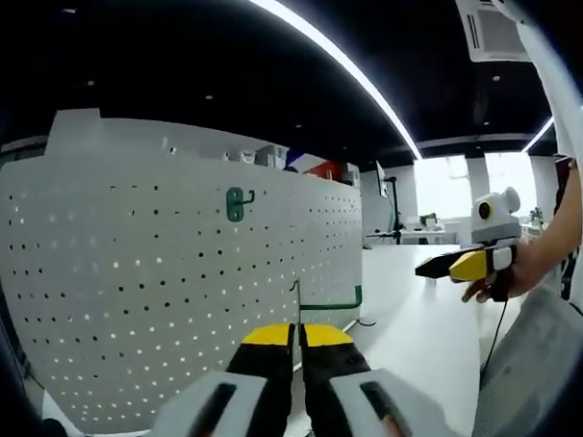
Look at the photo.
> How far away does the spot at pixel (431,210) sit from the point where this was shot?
Roughly 442.9 centimetres.
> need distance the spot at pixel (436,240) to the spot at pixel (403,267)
Somewhere around 290.7 centimetres.
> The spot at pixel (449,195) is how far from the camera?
The spot at pixel (449,195) sits about 410.9 centimetres away.
